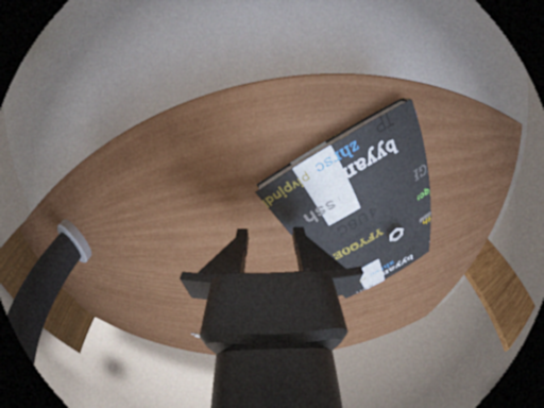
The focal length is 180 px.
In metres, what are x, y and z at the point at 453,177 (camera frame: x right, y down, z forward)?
(0.220, -0.032, 0.135)

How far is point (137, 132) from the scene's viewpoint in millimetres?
113

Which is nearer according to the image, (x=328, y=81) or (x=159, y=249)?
(x=328, y=81)

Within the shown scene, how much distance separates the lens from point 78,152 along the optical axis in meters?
0.79

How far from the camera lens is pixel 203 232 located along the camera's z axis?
16.7cm

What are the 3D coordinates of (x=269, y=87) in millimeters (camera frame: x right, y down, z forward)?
(-2, -79, 103)

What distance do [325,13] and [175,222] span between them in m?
1.08

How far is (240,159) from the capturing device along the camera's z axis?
0.429ft

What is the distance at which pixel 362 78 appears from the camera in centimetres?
9.6

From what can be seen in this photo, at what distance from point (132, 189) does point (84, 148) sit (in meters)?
1.51

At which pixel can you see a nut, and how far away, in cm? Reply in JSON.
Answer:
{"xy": [392, 230], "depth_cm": 14.4}

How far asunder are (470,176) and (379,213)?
7.07 inches

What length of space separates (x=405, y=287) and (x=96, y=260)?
604mm

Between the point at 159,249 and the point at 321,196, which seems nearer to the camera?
the point at 321,196

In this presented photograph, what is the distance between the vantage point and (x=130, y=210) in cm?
15.3

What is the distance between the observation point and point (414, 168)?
118 mm

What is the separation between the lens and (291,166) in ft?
0.43

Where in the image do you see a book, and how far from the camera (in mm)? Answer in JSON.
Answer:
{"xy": [360, 193], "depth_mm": 131}

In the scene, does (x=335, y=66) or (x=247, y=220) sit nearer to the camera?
(x=247, y=220)
